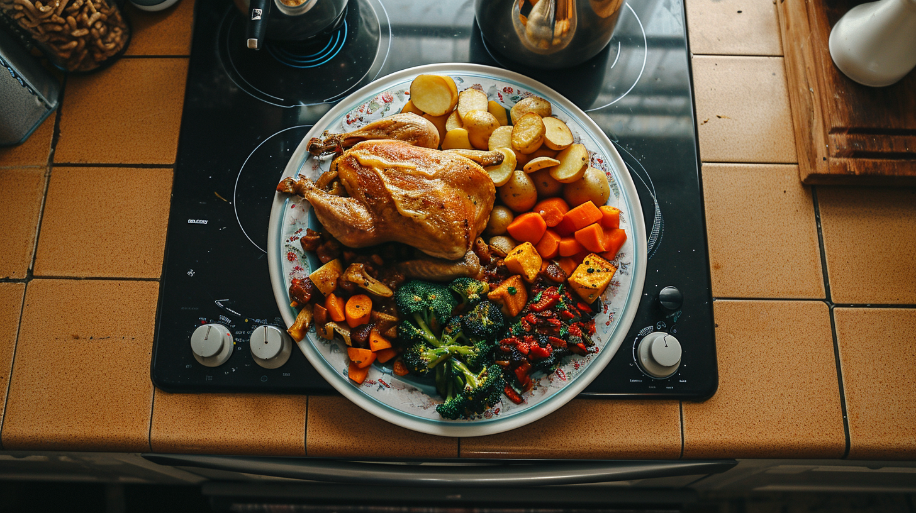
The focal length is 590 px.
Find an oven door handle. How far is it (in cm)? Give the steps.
Location: (450, 472)
Opposite edges: (148, 458), (729, 467)
Span in pixels = √((729 − 148)² + (467 − 458)²) = 581 px
True span ≈ 55.2 cm
Depth = focal length × true span / span in pixels = 590 × 55.2 / 581 = 56.1 cm
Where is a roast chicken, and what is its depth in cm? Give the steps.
Location: (403, 193)
Opposite edges: (280, 184), (493, 200)
Span in pixels = √((493 − 280)² + (200 − 184)²) = 214 px
True span ≈ 20.4 cm
Depth = focal length × true span / span in pixels = 590 × 20.4 / 214 = 56.2 cm
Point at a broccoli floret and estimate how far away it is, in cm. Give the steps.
Location: (472, 391)
Opposite edges: (441, 415), (501, 369)
Span in pixels = √((501 − 441)² + (415 − 369)²) = 76 px
True span ≈ 7.0 cm
Depth = focal length × true span / span in pixels = 590 × 7.0 / 76 = 54.3 cm
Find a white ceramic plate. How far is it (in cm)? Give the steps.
Location: (413, 390)
Opposite edges: (289, 159), (611, 354)
Span in pixels = √((611 − 289)² + (354 − 159)²) = 376 px
True span ≈ 37.8 cm
Depth = focal length × true span / span in pixels = 590 × 37.8 / 376 = 59.3 cm
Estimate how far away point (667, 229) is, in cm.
63.3
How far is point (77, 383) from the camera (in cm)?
60.4
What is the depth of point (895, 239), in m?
0.65
